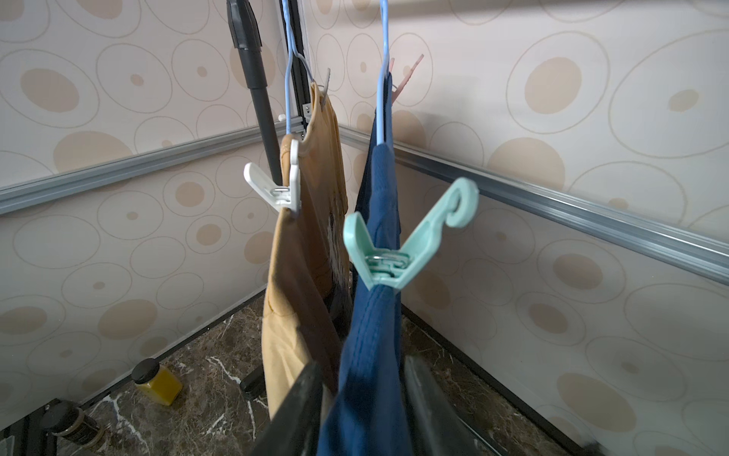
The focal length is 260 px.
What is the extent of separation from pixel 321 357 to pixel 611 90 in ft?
1.262

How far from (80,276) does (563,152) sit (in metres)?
0.870

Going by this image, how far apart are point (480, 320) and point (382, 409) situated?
1.820ft

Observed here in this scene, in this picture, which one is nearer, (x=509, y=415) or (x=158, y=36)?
(x=158, y=36)

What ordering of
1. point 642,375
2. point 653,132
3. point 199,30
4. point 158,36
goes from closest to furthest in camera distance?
1. point 653,132
2. point 642,375
3. point 158,36
4. point 199,30

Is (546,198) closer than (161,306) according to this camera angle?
Yes

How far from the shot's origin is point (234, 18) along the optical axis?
0.296 meters

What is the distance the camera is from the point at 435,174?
468 millimetres

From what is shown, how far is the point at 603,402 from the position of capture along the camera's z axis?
431 millimetres

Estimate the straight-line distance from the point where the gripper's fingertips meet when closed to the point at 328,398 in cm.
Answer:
6.1

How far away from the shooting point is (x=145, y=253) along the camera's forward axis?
0.576 m

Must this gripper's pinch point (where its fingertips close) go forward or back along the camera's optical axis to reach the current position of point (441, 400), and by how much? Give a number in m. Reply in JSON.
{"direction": "back", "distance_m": 0.023}

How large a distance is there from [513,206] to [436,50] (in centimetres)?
25.0

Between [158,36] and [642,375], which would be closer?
[642,375]

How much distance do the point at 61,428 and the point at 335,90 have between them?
31.42 inches

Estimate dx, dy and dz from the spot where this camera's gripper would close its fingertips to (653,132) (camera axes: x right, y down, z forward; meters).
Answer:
(0.302, -0.142, 0.170)

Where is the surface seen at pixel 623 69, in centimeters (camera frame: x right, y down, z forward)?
(26.8, -15.1, 26.1)

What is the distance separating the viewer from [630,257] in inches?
12.88

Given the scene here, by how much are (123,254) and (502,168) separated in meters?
0.761

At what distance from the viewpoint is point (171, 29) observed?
46.6 cm

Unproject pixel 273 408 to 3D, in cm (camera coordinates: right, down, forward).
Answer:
(-6.2, 11.6, 17.3)

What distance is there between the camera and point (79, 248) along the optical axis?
49.6 centimetres

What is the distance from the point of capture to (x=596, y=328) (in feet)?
1.294

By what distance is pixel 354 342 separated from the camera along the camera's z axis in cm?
9.9

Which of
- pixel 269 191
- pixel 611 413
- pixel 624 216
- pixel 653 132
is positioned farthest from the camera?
pixel 611 413

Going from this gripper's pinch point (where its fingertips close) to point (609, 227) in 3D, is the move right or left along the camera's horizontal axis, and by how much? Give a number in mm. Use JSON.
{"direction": "right", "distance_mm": 297}

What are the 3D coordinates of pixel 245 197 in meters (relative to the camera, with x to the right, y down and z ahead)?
(-0.318, -0.074, 0.688)
